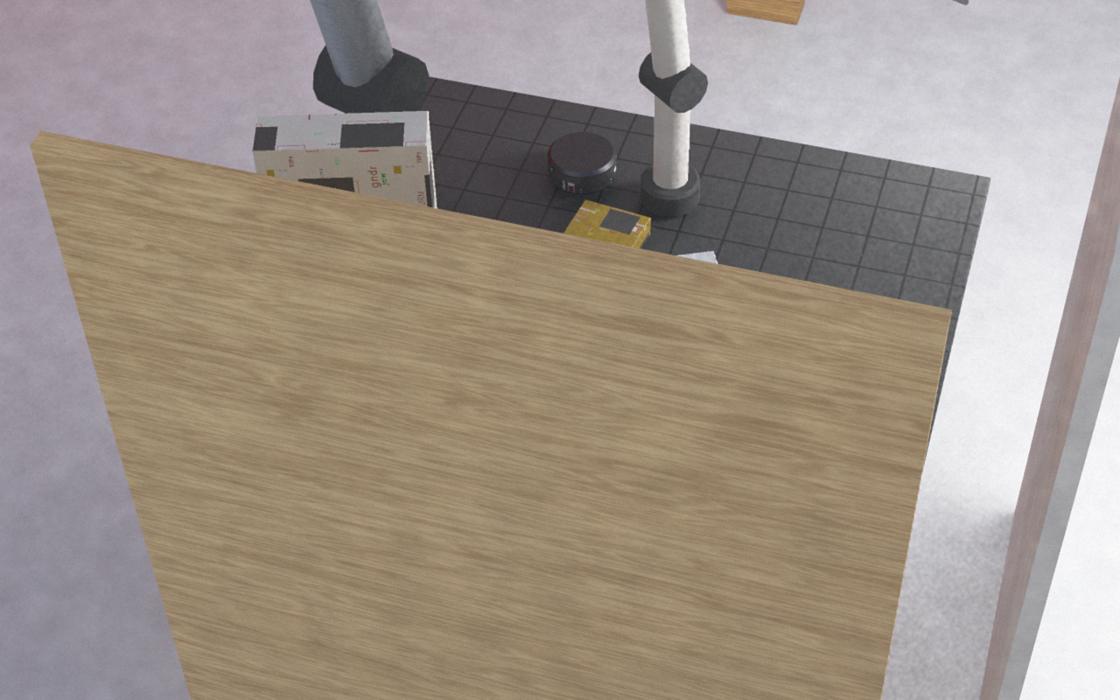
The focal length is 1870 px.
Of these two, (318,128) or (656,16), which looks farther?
(656,16)

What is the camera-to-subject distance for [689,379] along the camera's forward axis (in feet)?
5.194

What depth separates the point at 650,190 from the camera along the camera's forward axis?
2243 millimetres

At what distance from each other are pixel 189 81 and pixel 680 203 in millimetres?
1517

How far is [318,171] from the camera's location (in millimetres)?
1919

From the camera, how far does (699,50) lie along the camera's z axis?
350.3cm

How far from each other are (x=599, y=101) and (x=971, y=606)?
1.241 meters

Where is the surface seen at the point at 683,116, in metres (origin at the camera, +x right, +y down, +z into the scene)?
(0.143, -0.270, 2.169)

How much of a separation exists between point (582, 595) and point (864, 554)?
0.312 metres

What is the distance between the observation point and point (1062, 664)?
8.328 feet

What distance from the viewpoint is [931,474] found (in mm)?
2775

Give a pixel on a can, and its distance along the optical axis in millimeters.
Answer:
(582, 163), 2279 millimeters

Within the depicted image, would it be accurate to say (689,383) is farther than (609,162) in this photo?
No

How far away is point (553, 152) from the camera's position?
90.31 inches

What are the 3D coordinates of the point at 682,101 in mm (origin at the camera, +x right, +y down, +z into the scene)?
(139, -283, 2136)

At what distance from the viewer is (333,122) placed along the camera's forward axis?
1925 mm

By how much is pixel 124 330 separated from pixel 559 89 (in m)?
1.766

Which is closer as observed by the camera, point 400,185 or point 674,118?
point 400,185
